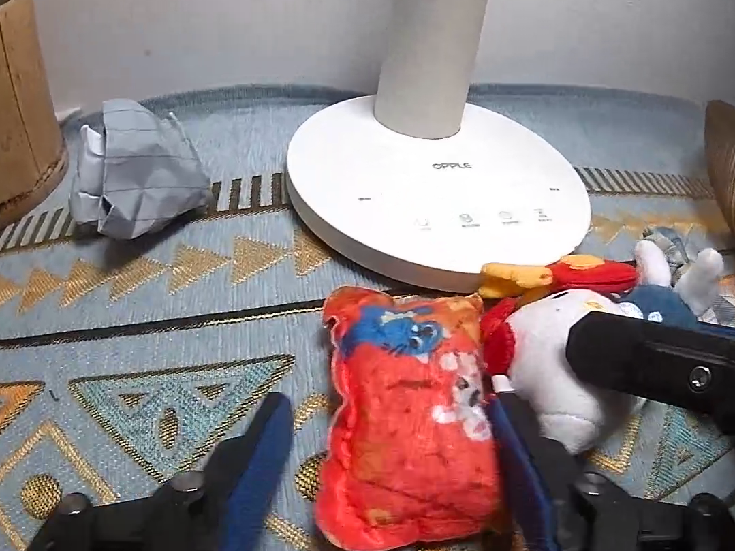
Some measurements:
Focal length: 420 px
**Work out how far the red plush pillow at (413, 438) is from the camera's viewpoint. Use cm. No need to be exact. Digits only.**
10

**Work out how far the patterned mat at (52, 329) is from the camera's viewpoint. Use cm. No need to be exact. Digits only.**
13

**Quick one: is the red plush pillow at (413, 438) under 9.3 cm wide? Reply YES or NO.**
YES

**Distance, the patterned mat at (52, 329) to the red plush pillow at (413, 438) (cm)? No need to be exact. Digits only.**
15

